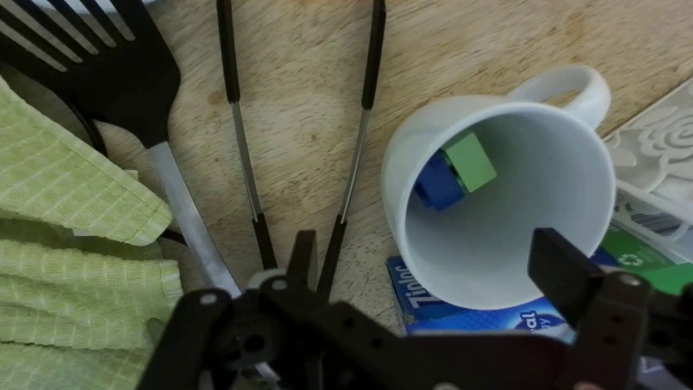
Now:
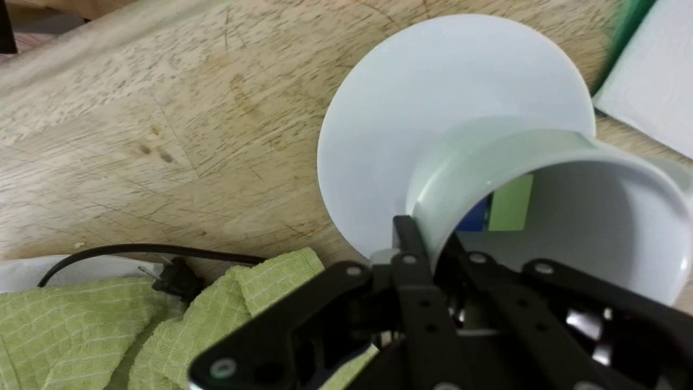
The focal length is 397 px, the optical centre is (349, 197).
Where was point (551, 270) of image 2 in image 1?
on the gripper
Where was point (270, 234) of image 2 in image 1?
out of view
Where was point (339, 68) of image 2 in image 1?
out of view
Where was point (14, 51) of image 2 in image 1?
out of view
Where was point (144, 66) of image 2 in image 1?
out of view
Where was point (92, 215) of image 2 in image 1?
out of view
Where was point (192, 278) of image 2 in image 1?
out of view
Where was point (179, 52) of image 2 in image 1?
out of view
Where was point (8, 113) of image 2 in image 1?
out of view
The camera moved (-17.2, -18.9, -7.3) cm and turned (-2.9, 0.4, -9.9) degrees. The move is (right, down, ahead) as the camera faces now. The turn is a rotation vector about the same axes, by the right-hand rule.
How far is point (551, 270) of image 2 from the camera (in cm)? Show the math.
Same point in image 1: it moves with the camera, so can't triangulate
Estimated depth ≈ 11.8 cm
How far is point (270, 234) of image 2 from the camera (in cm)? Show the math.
Same point in image 1: out of view, so can't triangulate
Estimated depth ≈ 28.3 cm
